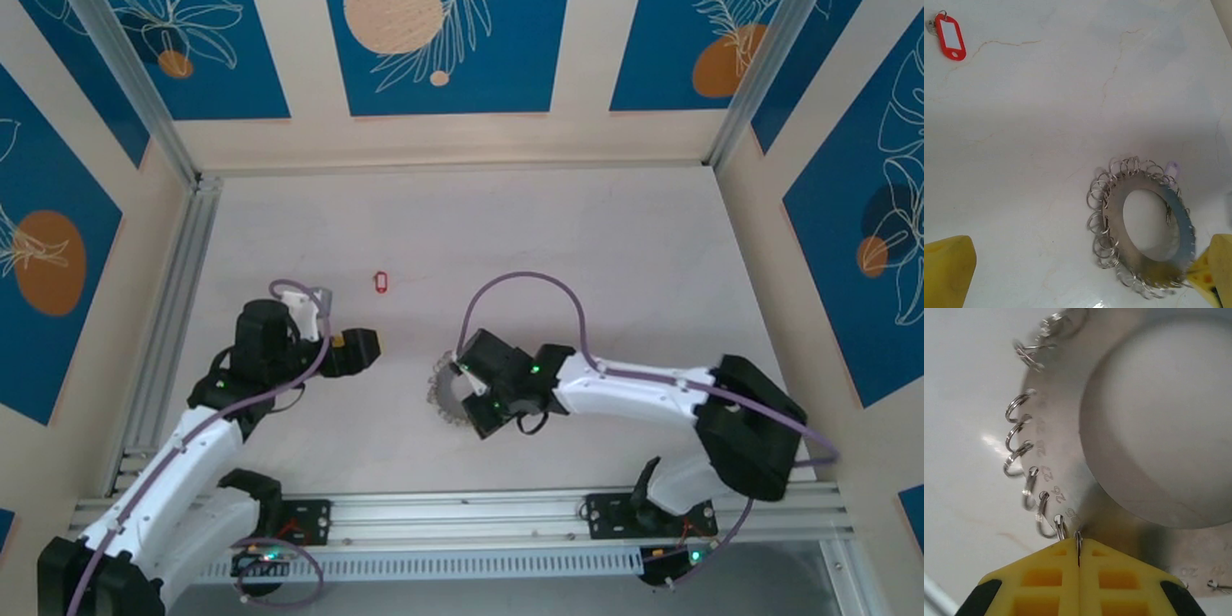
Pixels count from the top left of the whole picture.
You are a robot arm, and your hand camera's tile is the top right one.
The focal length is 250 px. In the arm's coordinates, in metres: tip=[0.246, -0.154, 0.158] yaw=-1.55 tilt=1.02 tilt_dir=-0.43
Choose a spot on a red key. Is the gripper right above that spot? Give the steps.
Red key: pixel (950, 37)
Going straight down, the gripper lands at: (989, 258)
Error right in the picture ≈ -0.069 m
Error up in the picture ≈ 0.194 m
Picture right, in the arm's axes = (cos(yaw), sin(yaw)) = (cos(-1.55), sin(-1.55)) = (0.021, -1.000)
Picture up, in the arm's axes = (-sin(yaw), cos(yaw)) = (1.000, 0.021)
Move = error right * picture right + error up * picture up = -0.069 * (0.021, -1.000) + 0.194 * (1.000, 0.021) = (0.193, 0.073) m
New position = tip + move = (0.246, -0.154) + (0.193, 0.073) = (0.439, -0.081) m
Length of the move = sqrt(0.193^2 + 0.073^2) = 0.206 m
Lined up (within 0.02 m)? 0.206 >= 0.02, so no
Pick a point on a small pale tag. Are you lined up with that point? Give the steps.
Small pale tag: pixel (1171, 172)
Going straight down, the gripper lands at: (989, 258)
Error right in the picture ≈ 0.245 m
Error up in the picture ≈ 0.121 m
Picture right, in the arm's axes = (cos(yaw), sin(yaw)) = (cos(-1.55), sin(-1.55)) = (0.021, -1.000)
Picture up, in the arm's axes = (-sin(yaw), cos(yaw)) = (1.000, 0.021)
Move = error right * picture right + error up * picture up = 0.245 * (0.021, -1.000) + 0.121 * (1.000, 0.021) = (0.126, -0.242) m
New position = tip + move = (0.246, -0.154) + (0.126, -0.242) = (0.372, -0.396) m
Length of the move = sqrt(0.126^2 + (-0.242)^2) = 0.273 m
Lined up (within 0.02 m)? 0.273 >= 0.02, so no
